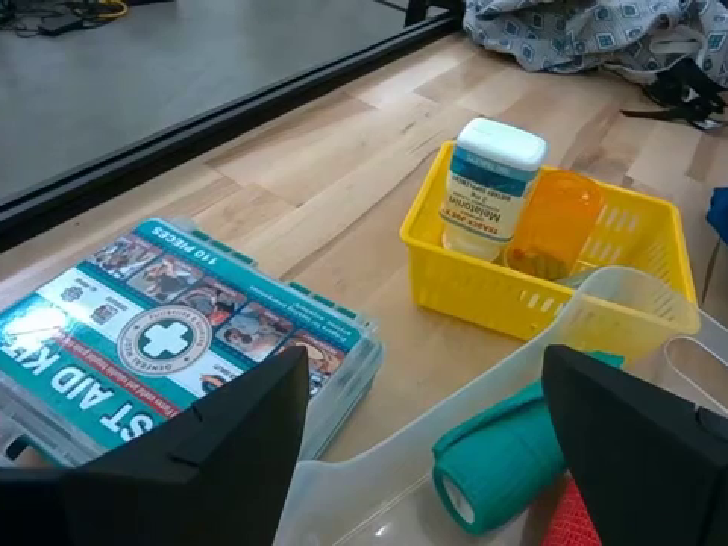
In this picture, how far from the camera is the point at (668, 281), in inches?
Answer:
Roughly 10.3 inches from the viewpoint.
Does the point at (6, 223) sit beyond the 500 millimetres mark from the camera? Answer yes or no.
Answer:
No.
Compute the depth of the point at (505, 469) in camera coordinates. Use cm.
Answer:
I'd estimate 19.4 centimetres.
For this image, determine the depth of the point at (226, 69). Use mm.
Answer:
2300 millimetres or so.
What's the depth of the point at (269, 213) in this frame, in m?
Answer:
Roughly 0.336 metres.
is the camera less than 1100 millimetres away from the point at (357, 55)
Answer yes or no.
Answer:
Yes.
